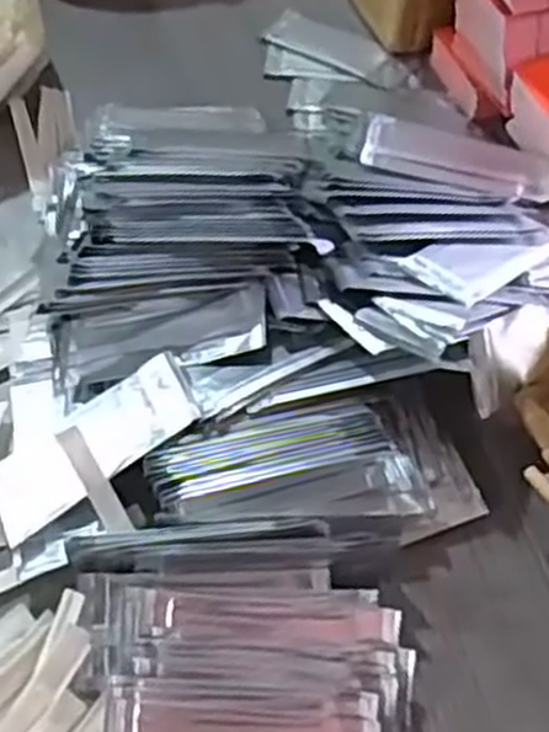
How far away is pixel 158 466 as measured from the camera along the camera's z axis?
48.0 cm

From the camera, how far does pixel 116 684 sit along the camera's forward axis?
435 millimetres

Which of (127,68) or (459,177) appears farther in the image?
(127,68)

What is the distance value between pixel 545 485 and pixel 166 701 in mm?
220

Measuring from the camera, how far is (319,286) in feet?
1.738

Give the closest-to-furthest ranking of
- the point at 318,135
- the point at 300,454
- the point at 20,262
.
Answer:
1. the point at 300,454
2. the point at 20,262
3. the point at 318,135

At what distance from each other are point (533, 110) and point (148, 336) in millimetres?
323

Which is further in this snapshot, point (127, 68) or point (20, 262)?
point (127, 68)

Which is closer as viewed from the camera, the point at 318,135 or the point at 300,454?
the point at 300,454

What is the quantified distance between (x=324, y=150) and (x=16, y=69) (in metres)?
0.225

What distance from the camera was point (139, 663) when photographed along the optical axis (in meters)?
0.439

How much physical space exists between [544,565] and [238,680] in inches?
7.17

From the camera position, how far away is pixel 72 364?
525 mm

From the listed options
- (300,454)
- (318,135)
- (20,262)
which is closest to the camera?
(300,454)

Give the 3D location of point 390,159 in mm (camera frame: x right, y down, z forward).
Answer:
(77, -138, 617)

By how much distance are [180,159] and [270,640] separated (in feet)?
1.047

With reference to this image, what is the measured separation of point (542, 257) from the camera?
0.562m

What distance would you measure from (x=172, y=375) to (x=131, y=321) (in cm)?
5.6

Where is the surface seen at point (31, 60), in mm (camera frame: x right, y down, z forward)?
(-171, -215, 634)

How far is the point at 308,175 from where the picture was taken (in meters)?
0.610

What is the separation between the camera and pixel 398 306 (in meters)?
0.502

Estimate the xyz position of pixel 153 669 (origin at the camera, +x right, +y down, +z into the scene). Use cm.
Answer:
(-5.7, 14.1, 44.0)

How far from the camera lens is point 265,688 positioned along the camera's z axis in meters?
0.445
